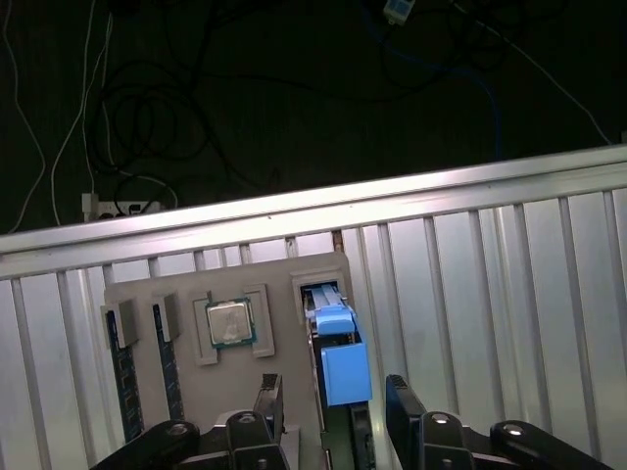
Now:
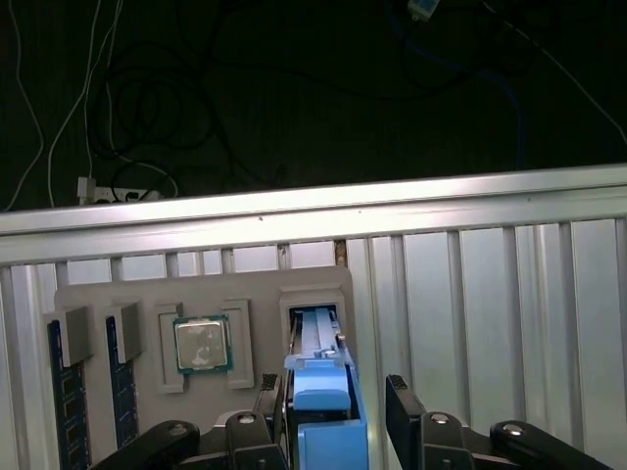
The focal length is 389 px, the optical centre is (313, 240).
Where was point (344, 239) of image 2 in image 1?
[340, 229]
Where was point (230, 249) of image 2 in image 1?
[246, 244]
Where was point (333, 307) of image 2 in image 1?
[335, 284]
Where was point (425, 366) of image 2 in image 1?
[413, 329]
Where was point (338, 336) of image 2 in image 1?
[342, 298]
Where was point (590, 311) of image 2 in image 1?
[544, 275]
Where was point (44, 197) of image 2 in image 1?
[50, 215]
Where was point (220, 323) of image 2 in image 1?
[244, 304]
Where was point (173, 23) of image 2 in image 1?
[163, 40]
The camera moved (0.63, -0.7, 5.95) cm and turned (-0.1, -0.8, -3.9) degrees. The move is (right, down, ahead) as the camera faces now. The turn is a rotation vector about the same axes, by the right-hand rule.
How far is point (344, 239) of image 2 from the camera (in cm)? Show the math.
Match in image 1: (340, 229)
Lens distortion: small
Corrected for the turn = (340, 229) rotated by (0.1, 0.8, 3.9) degrees = (346, 230)
Shift in y = 230 - 239 = -9 px, too small to triangulate
Estimated depth ≈ 27.6 cm
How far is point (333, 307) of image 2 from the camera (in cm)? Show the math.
Match in image 1: (335, 284)
Lens distortion: small
Corrected for the turn = (335, 284) rotated by (0.1, 0.8, 3.9) degrees = (337, 285)
Shift in y = 285 - 307 = -22 px
Pixels from centre = 285 - 240 = 45 px
Depth = (focal length · move down - pixels from centre · move ahead) / shift = (389 · (-0.7) - 45 · 5.95) / (-22) = (-272.3 - 267.75) / (-22) = -540.05 / (-22) = 24.5 cm
